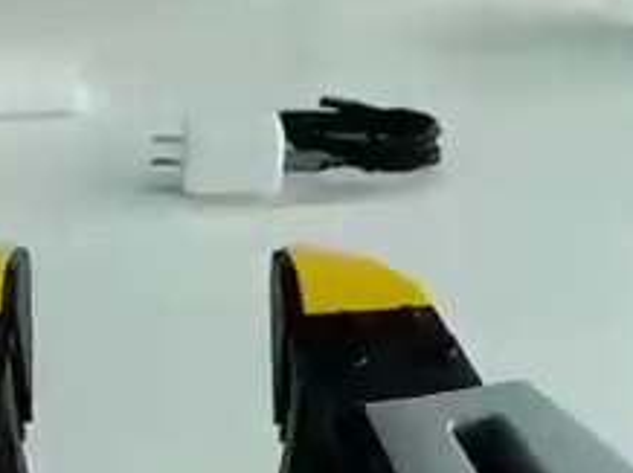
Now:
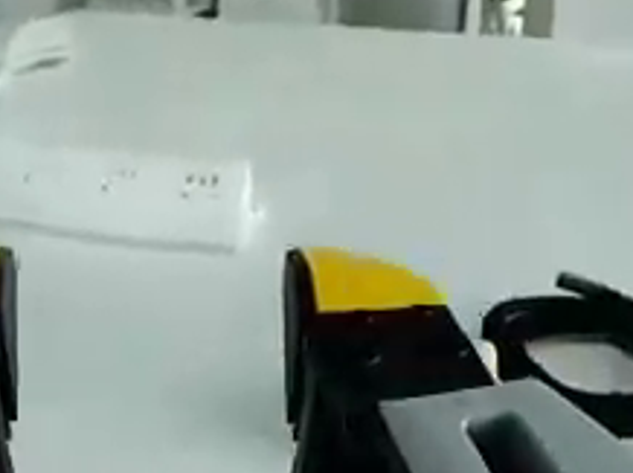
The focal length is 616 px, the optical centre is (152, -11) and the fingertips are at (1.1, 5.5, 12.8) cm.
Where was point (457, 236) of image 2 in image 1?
[274, 144]
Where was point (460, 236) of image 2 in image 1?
[277, 144]
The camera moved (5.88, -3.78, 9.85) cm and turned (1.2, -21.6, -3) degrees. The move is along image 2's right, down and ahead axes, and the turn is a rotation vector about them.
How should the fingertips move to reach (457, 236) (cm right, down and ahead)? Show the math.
Match in image 1: (274, 144)
Lens distortion: too large to triangulate
Depth ≈ 29.7 cm
Right of the camera ≈ 17.2 cm
Down from the camera ≈ 14.0 cm
Offset = (right, down, depth) − fingertips = (17.2, 14.0, 29.7) − (1.1, 5.5, 12.8) = (16.1, 8.5, 16.9) cm
Between the fingers? no
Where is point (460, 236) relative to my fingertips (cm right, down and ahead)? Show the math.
Match in image 1: (277, 144)
Lens distortion: too large to triangulate
Depth ≈ 29.7 cm
Right of the camera ≈ 17.4 cm
Down from the camera ≈ 14.0 cm
Offset = (right, down, depth) − fingertips = (17.4, 14.0, 29.7) − (1.1, 5.5, 12.8) = (16.3, 8.5, 16.9) cm
Between the fingers? no
